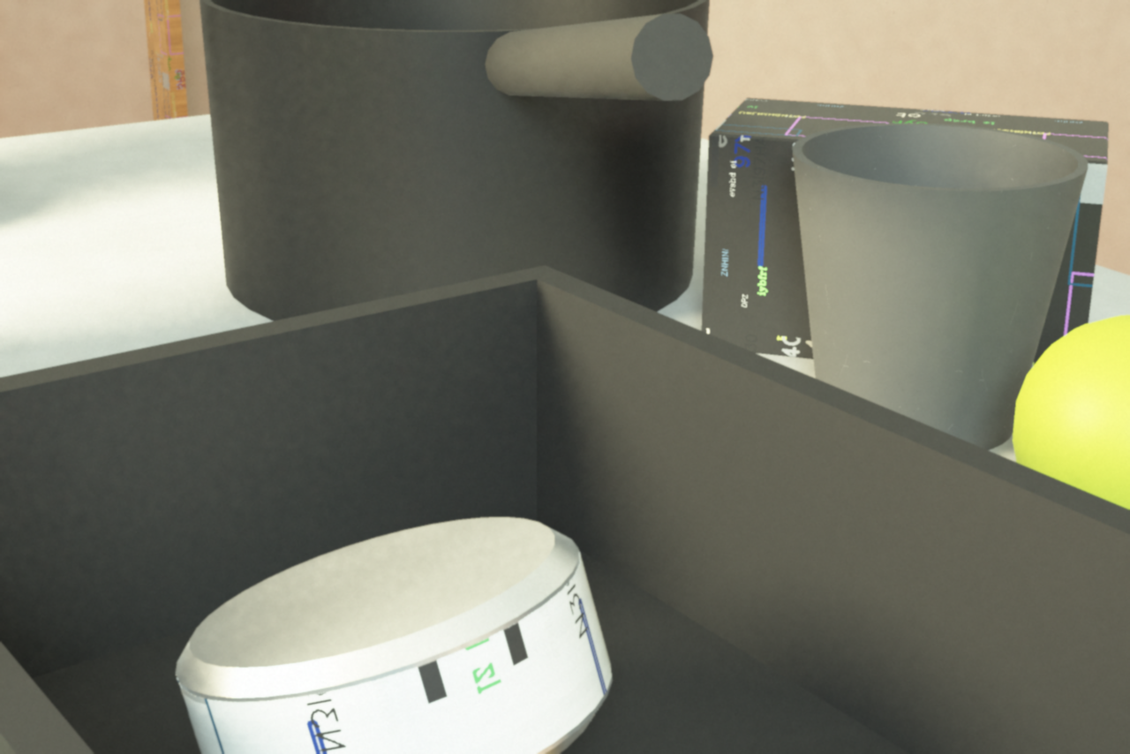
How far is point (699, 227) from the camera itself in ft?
2.57

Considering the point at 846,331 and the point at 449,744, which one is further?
the point at 846,331

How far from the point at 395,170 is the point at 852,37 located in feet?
7.70

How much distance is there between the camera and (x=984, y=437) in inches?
21.22

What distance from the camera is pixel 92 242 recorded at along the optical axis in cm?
75.3

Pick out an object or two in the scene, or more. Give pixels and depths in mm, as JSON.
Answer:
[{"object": "pot", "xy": [454, 145], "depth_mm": 602}]

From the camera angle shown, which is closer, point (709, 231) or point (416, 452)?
point (416, 452)

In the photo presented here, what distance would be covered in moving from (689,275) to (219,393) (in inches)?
12.58

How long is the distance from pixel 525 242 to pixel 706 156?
1.022 ft

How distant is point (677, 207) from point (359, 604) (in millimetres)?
352

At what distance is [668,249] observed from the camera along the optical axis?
2.185ft

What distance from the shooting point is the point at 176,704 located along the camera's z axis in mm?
394

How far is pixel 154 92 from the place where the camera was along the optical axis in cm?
320.2

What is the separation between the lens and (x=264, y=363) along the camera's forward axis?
0.42 metres

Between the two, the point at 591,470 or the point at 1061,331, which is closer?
the point at 591,470

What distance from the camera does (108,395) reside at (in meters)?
0.39

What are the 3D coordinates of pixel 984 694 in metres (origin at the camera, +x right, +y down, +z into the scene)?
(0.087, 0.065, 0.355)

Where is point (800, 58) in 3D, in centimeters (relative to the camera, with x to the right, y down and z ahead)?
(39.3, -53.2, 287.4)
